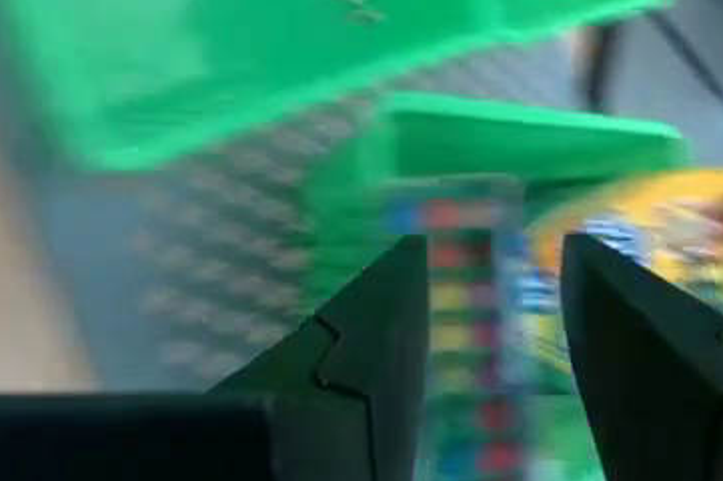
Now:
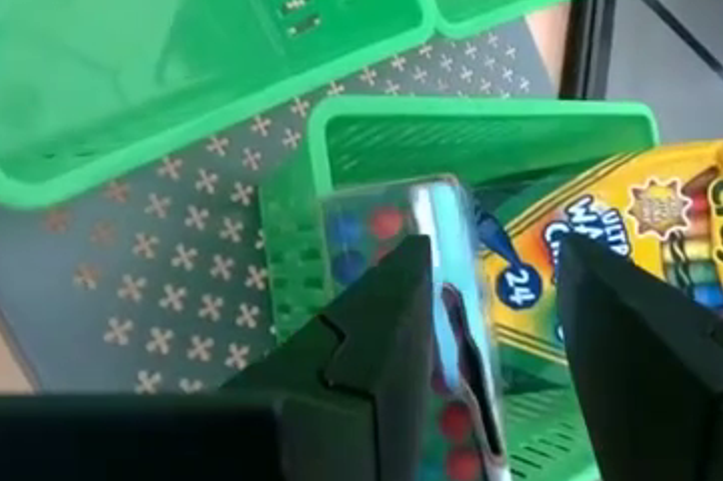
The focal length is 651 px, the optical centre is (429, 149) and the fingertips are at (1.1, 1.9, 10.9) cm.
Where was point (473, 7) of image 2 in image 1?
[524, 17]
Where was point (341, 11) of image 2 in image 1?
[407, 10]
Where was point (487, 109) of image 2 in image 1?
[534, 117]
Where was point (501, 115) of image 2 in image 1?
[546, 124]
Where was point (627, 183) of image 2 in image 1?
[652, 201]
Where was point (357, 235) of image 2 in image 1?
[410, 226]
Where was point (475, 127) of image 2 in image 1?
[520, 133]
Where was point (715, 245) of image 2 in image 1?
out of view
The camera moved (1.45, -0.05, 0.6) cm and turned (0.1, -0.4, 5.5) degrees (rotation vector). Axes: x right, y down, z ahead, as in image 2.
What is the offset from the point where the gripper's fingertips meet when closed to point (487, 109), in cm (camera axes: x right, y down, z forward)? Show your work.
In image 1: (534, 117)
Lens distortion: small
Corrected for the turn = (534, 117) rotated by (-0.1, 0.4, -5.5) degrees = (535, 108)
Parallax in x = 535 - 487 = 48 px
Pixels from centre = 535 - 429 = 106 px
Depth = (focal length * move right - pixels from centre * move ahead) / parallax = (651 * 1.45 - 106 * 0.6) / 48 = (943.95 - 63.6) / 48 = 880.35 / 48 = 18.3 cm
Right of the camera = (x - centre x) * depth / focal length = (487 - 429) * 18.3 / 651 = 1.6 cm
Down from the camera = (y - centre y) * depth / focal length = (109 - 149) * 18.3 / 651 = -1.1 cm
Offset = (right, down, depth) - fingertips = (1.6, -1.1, 18.3) - (1.1, 1.9, 10.9) = (0.5, -3.0, 7.4) cm
If I closed now, would that point be between the fingertips? no
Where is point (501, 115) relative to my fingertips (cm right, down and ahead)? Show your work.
In image 1: (546, 124)
Lens distortion: small
Corrected for the turn = (546, 124) rotated by (-0.1, 0.4, -5.5) degrees = (548, 114)
Parallax in x = 548 - 501 = 47 px
Pixels from centre = 548 - 429 = 119 px
Depth = (focal length * move right - pixels from centre * move ahead) / parallax = (651 * 1.45 - 119 * 0.6) / 47 = (943.95 - 71.4) / 47 = 872.55 / 47 = 18.6 cm
Right of the camera = (x - centre x) * depth / focal length = (501 - 429) * 18.6 / 651 = 2.1 cm
Down from the camera = (y - centre y) * depth / focal length = (115 - 149) * 18.6 / 651 = -1.0 cm
Offset = (right, down, depth) - fingertips = (2.1, -1.0, 18.6) - (1.1, 1.9, 10.9) = (1.0, -2.9, 7.7) cm
If I closed now, would that point be between the fingertips? no
